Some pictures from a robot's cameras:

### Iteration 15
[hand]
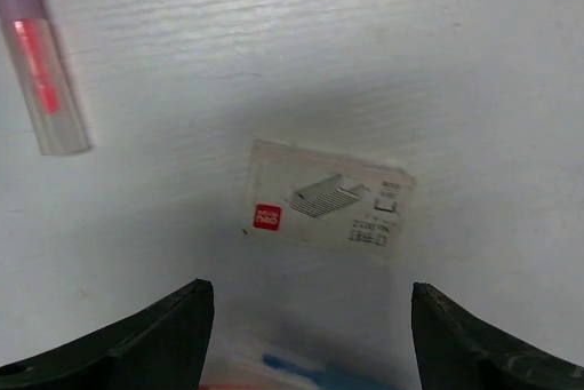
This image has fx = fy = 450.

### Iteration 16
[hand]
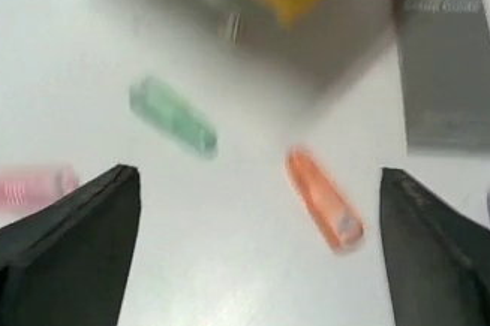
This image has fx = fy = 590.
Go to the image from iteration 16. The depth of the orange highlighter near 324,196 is 438 mm.
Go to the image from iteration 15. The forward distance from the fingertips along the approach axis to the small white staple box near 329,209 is 21 mm.
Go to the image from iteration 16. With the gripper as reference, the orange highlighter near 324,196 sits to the right.
